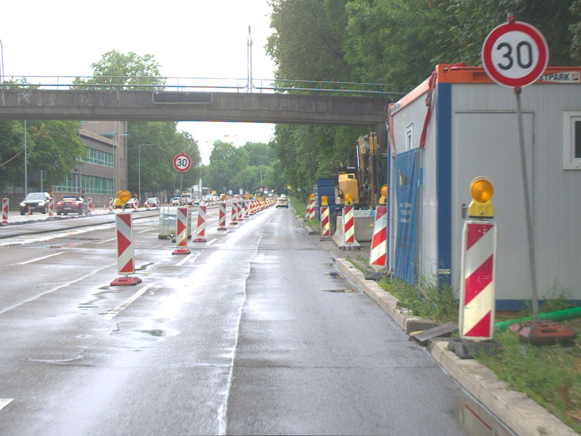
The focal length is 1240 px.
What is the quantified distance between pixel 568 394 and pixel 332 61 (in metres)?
61.0

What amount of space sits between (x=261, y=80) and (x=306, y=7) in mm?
14840

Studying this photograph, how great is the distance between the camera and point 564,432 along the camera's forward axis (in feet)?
24.6

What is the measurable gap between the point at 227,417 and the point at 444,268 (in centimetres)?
661

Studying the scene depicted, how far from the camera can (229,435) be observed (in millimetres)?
7939

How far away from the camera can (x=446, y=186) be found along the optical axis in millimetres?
14186

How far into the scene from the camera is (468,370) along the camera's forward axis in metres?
10.4

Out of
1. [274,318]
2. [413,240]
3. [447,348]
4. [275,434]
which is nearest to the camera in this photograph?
[275,434]

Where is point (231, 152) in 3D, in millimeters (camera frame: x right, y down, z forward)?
(-1950, -2172, 41144)

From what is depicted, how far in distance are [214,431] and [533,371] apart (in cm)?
296

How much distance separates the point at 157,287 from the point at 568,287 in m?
8.24

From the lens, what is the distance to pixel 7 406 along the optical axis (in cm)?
888

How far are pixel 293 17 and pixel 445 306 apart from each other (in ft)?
175

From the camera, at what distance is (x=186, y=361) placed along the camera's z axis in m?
11.3

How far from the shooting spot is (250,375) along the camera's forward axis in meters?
10.7

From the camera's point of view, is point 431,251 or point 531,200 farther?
point 431,251

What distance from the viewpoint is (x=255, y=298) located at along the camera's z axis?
18.8 meters

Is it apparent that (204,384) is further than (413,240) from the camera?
No

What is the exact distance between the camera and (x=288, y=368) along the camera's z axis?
36.3 ft

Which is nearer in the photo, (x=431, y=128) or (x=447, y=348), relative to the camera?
(x=447, y=348)

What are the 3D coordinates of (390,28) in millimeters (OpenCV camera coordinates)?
(2984, -5632, 37262)

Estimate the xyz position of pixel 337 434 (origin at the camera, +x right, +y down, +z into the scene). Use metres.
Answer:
(0.31, 1.40, 8.15)

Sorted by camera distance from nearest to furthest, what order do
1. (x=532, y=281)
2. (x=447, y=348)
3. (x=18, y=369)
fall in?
(x=18, y=369), (x=447, y=348), (x=532, y=281)
